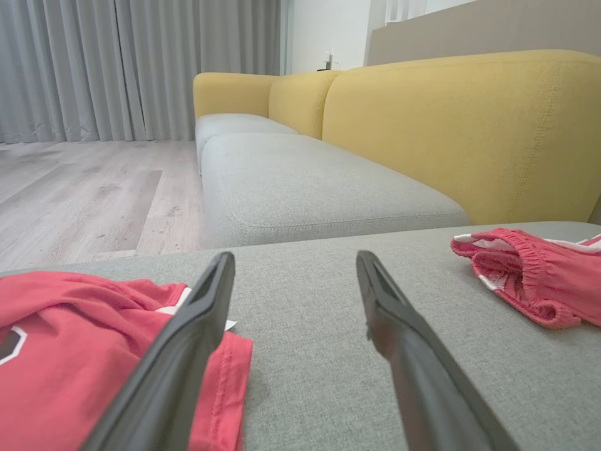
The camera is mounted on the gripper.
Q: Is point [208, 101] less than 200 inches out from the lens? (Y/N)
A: Y
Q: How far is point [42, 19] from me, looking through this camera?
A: 2562 millimeters
